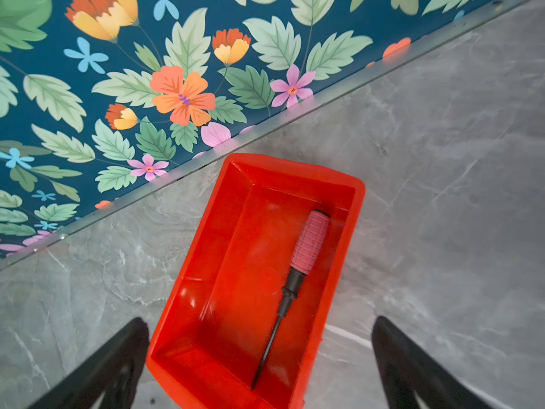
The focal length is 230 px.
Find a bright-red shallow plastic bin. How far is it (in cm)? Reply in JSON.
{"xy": [218, 317], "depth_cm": 24.0}
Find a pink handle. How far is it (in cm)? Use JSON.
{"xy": [314, 232], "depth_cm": 21.3}
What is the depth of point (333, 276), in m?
0.163
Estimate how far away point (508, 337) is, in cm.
15.8
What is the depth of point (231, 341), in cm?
22.6
